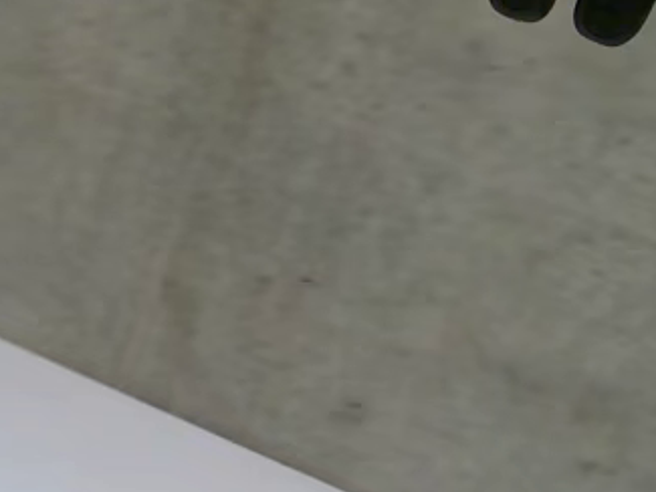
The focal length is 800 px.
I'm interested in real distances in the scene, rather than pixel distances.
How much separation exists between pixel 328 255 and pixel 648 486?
12.83 inches

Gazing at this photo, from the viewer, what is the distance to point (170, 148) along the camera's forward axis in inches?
28.09

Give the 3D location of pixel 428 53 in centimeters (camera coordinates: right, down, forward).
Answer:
(8.3, -16.0, 65.6)

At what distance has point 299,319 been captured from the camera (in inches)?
28.05

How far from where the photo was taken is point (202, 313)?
0.730 metres

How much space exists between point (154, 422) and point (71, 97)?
0.310 meters

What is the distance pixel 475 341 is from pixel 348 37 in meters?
0.279

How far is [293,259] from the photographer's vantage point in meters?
0.706

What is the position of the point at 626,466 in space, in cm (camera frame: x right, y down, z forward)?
(24.5, 18.1, 67.3)

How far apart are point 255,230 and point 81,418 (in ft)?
0.734

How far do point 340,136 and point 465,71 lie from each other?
0.383 ft

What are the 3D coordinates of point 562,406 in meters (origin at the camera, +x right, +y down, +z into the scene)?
(0.194, 0.133, 0.677)

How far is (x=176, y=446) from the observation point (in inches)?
27.54

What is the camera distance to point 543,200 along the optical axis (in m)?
0.655

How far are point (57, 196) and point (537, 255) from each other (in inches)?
17.29

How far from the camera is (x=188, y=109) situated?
0.705 meters

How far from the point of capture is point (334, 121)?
2.233 ft

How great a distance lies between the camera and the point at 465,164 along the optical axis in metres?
0.664
